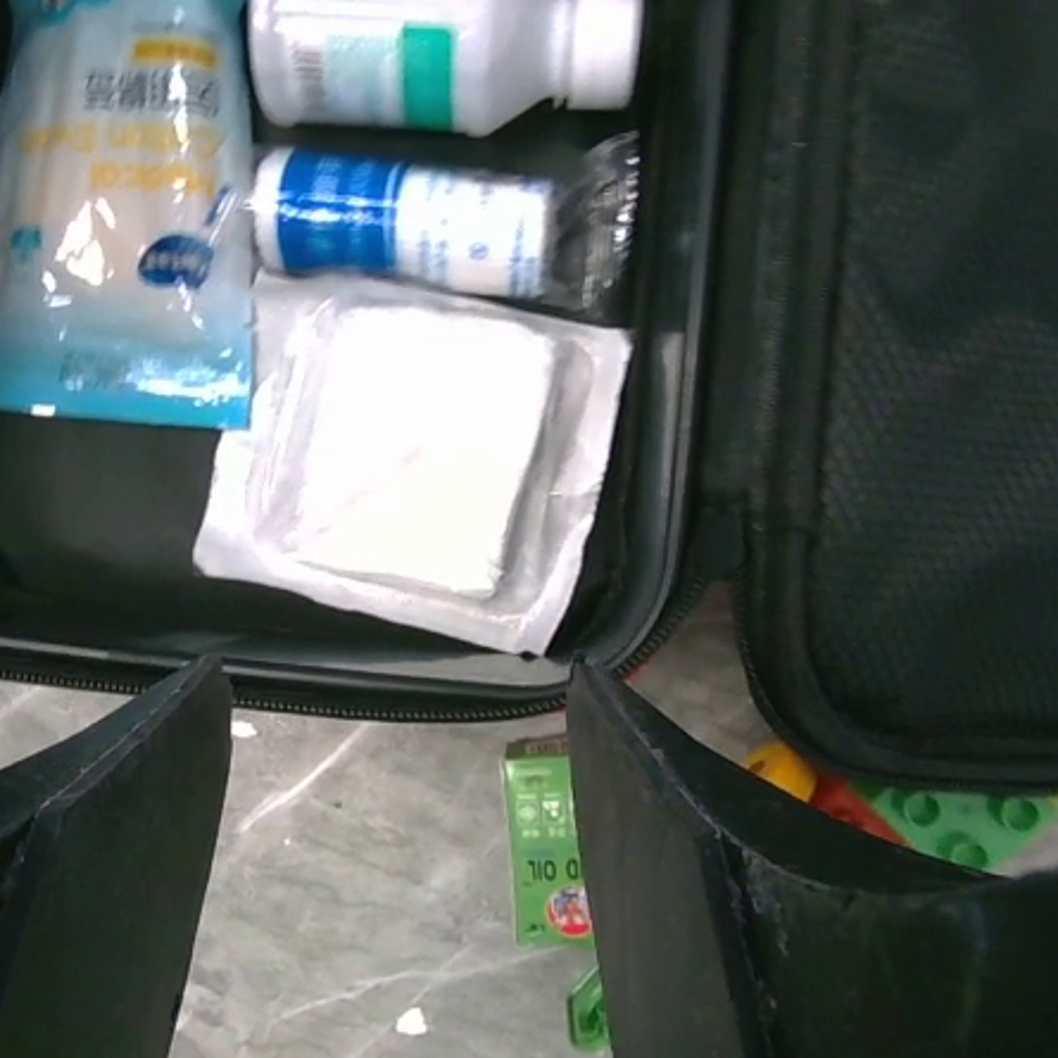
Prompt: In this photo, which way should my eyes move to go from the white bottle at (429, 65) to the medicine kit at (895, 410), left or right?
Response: right

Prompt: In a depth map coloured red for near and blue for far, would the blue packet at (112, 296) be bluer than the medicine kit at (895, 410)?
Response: yes

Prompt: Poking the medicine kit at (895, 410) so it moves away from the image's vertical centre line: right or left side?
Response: left

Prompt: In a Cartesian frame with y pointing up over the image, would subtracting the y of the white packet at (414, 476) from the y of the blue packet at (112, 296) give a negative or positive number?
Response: positive

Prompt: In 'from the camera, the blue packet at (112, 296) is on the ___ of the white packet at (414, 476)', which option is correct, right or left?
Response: left

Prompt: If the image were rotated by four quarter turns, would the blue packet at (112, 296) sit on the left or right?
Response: left

